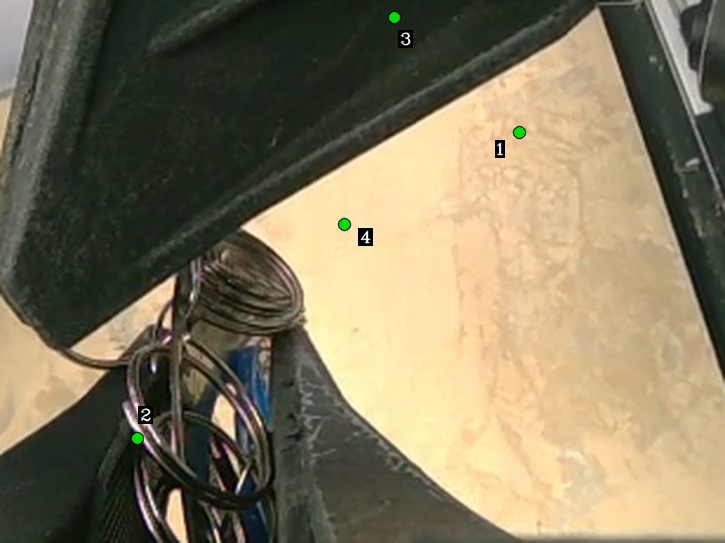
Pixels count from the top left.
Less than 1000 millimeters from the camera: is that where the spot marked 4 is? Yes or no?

yes

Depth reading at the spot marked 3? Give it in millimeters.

115 millimeters

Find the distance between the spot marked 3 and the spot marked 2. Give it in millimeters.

60 millimeters

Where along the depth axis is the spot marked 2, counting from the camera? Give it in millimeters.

99 millimeters

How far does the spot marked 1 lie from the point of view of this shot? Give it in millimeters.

573 millimeters

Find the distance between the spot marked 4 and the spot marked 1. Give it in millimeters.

122 millimeters

